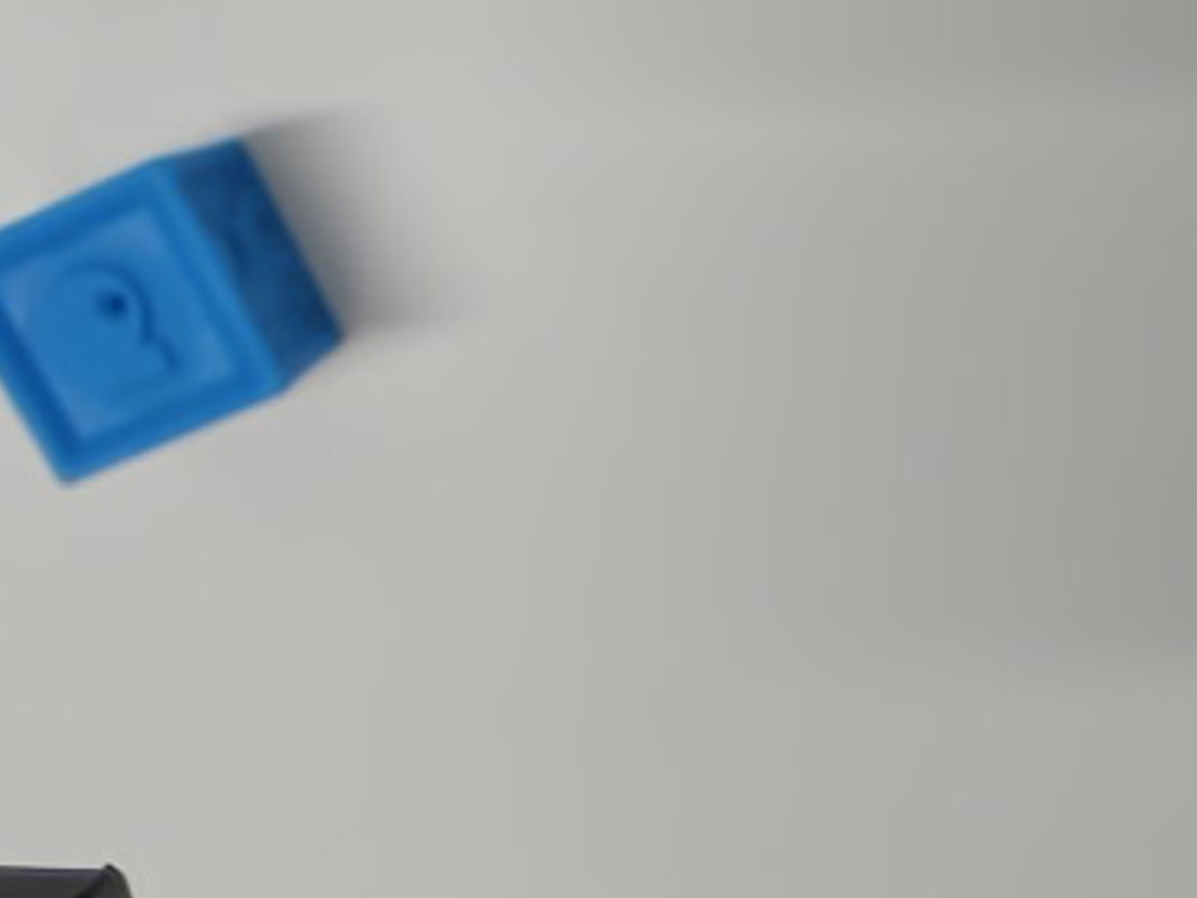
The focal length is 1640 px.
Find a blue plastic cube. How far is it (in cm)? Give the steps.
Position in the image: (154, 304)
Edges: (87, 189), (196, 425)
Apparent span = sqrt((196 - 87)^2 + (425 - 189)^2) = 260 px
Real span: about 5.3 cm
Distance from the camera = focal length * real span / apparent span = 1640 * 5.3 / 260 = 33.4 cm
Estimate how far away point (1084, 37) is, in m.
0.381
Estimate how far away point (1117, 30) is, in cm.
38.0
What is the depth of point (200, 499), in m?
0.413
